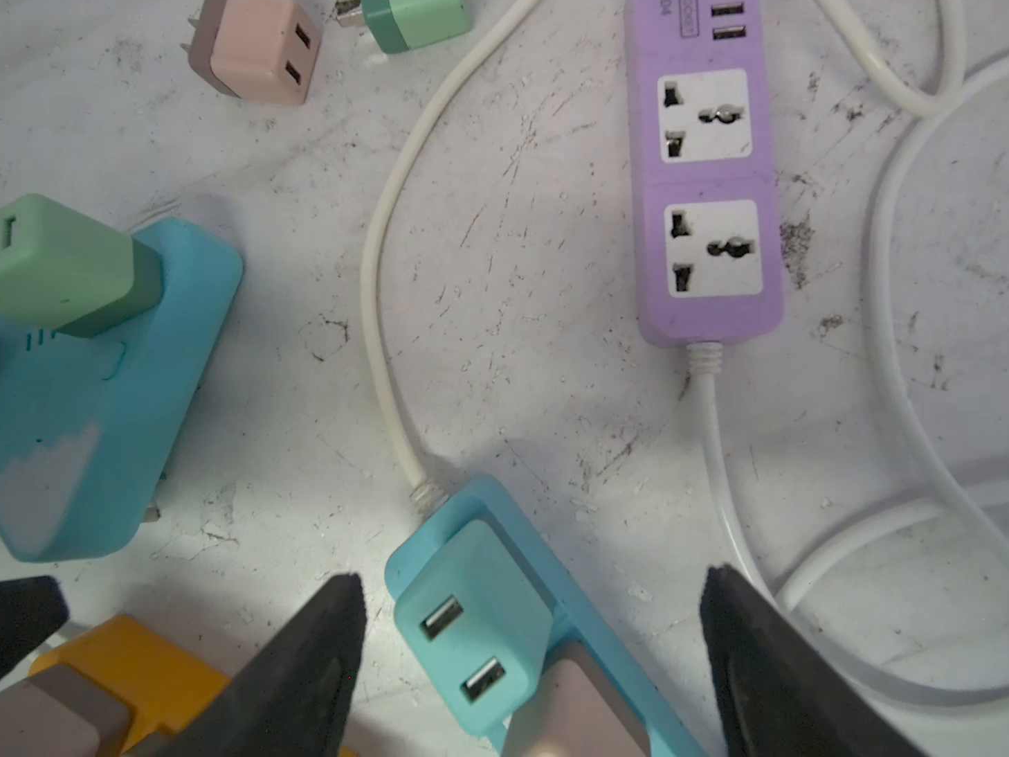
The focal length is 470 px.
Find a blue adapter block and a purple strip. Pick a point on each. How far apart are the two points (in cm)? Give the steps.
Blue adapter block: pixel (88, 393), depth ≈ 18.7 cm
Purple strip: pixel (706, 142), depth ≈ 18.0 cm
Gap in the image plane ≈ 26.1 cm
Depth gap = 18.7 - 18.0 = 0.7 cm
Distance = √(gap in the image plane² + depth gap²) = √(26.1² + 0.7²) = 26.1 cm
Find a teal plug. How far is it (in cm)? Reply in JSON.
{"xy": [473, 636], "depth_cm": 12.6}
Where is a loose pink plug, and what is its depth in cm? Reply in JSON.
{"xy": [259, 44], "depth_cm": 21.6}
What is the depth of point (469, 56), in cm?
22.7
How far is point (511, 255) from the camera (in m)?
0.216
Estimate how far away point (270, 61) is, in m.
0.215
